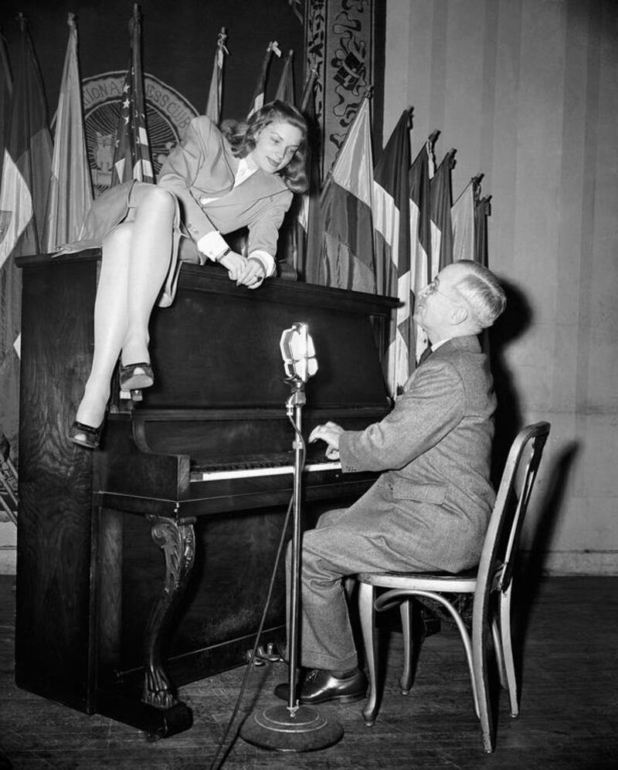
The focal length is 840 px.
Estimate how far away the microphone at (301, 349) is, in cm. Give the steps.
Edges: (292, 324), (305, 383)
Physical size across the line of sight ≈ 17.7 cm
Size in the image = √((305 − 292)² + (383 − 324)²) = 60 px
Distance from the camera = focal length × physical size ÷ size in the image = 840 × 17.7 ÷ 60 = 247.8 cm
